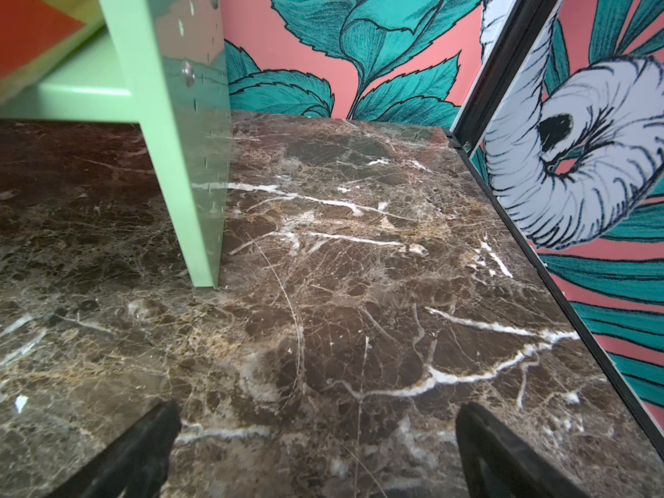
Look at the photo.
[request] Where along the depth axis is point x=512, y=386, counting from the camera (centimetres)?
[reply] 18.7 cm.
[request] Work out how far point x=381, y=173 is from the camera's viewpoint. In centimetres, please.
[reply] Maybe 31.8 cm.
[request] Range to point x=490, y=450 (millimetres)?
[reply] It's 75 mm away.
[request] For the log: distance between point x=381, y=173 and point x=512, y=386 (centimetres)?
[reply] Around 21.8 cm, point to point.
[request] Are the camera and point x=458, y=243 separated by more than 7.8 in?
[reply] Yep.
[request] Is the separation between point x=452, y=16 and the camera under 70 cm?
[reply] Yep.
